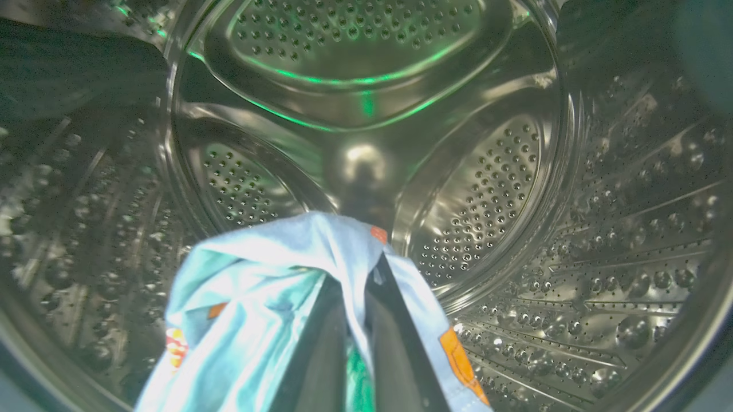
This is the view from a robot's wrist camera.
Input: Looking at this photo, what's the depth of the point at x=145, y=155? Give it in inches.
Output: 10.1 in
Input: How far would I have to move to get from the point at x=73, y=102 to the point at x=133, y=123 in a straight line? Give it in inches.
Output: 1.9 in
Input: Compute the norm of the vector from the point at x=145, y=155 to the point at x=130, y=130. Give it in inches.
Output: 1.0 in
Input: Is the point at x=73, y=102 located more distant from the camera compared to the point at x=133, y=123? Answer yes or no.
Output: No
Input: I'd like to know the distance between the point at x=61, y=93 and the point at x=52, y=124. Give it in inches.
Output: 0.9 in
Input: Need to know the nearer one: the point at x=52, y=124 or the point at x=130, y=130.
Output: The point at x=52, y=124
